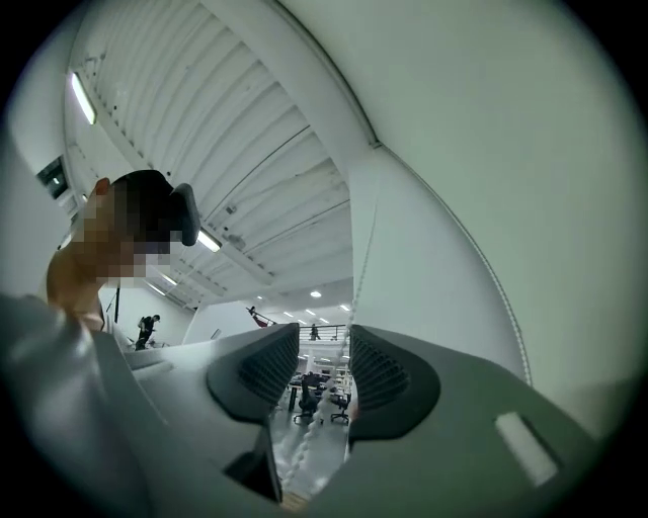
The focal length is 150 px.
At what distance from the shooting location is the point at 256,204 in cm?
144.7

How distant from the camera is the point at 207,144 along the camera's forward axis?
0.990m

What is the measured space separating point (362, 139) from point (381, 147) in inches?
5.01

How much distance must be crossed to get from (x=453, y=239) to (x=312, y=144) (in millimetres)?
1172

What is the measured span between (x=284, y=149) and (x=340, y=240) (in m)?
1.050

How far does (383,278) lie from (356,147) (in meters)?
0.884

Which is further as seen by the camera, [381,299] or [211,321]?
[211,321]

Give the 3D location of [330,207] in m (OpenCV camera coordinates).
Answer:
(0.059, -0.437, 1.397)

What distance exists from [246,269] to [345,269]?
1.410 metres

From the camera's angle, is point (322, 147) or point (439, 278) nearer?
point (439, 278)

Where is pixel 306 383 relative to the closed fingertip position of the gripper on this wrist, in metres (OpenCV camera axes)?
(-0.390, 2.821, 2.662)

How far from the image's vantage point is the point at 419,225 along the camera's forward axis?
0.809 ft

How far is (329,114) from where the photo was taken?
68.0 centimetres

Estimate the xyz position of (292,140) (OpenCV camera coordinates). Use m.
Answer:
(-0.242, -0.862, 0.981)

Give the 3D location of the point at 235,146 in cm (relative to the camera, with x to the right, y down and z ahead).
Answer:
(-74.9, -91.3, 102.0)

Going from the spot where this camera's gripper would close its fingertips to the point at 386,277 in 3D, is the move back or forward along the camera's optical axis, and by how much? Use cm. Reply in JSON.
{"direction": "forward", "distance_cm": 11.9}

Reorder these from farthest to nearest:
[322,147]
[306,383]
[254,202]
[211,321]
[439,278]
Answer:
[211,321]
[306,383]
[254,202]
[322,147]
[439,278]

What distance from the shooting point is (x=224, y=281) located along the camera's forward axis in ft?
9.262

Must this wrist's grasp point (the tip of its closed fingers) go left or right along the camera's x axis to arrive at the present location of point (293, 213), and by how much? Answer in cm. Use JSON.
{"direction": "left", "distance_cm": 30.6}

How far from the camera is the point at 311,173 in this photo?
3.854 ft

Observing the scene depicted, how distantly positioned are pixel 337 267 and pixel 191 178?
1.956m

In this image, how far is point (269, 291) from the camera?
91.43 inches

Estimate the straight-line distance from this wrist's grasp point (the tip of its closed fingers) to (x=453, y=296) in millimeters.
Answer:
169

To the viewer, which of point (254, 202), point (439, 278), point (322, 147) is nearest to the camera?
point (439, 278)

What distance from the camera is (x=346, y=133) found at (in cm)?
73.4

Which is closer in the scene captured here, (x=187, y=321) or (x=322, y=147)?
(x=322, y=147)

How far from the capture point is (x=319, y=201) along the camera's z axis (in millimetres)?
1364
